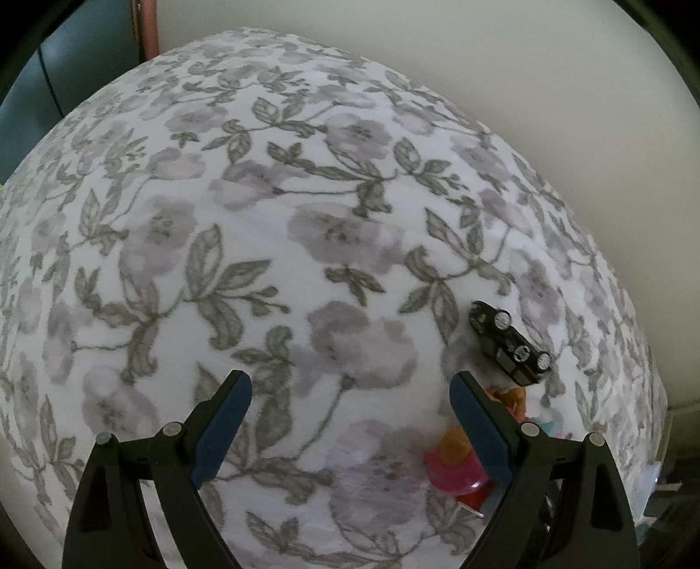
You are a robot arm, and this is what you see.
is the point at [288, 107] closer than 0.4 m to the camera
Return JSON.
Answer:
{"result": true}
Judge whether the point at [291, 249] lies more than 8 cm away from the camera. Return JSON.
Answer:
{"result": true}
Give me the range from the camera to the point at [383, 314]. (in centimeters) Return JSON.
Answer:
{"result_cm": 16}
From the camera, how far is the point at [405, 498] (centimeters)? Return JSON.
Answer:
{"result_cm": 13}
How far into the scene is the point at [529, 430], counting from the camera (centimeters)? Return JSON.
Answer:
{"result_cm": 7}
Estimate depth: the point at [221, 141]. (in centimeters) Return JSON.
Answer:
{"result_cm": 19}
